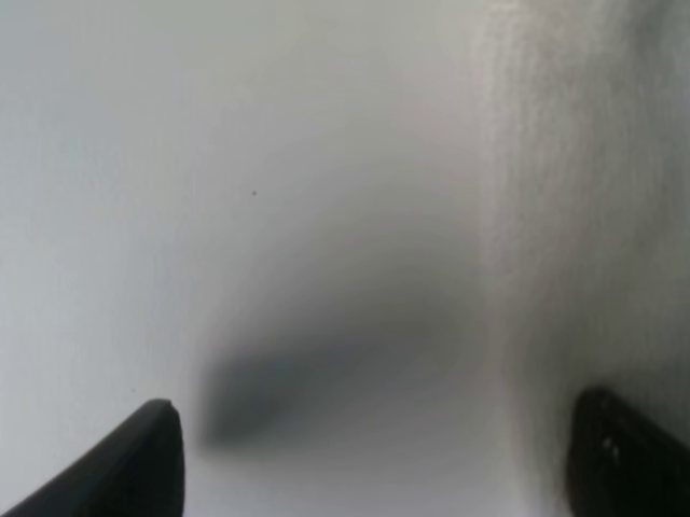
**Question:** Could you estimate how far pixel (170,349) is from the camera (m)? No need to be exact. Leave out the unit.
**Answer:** 0.13

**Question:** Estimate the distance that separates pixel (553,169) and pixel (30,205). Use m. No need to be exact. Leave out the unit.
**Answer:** 0.10

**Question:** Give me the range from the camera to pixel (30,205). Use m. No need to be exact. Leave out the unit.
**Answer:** 0.13

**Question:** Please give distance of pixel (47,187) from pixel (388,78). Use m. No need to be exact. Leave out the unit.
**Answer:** 0.07

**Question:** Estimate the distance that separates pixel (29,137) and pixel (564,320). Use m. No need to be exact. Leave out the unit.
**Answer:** 0.10

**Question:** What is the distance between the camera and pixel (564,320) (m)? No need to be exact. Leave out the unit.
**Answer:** 0.11

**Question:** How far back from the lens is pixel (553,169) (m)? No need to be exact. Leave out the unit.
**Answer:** 0.11

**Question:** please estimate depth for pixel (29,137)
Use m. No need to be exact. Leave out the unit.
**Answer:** 0.12

